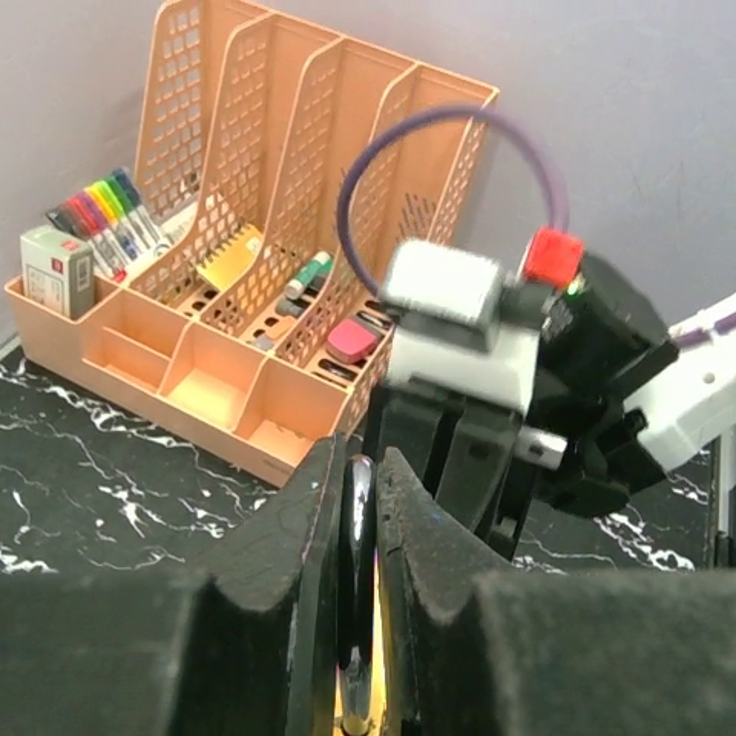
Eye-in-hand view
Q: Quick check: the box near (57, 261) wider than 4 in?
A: no
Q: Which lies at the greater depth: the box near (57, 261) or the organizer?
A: the organizer
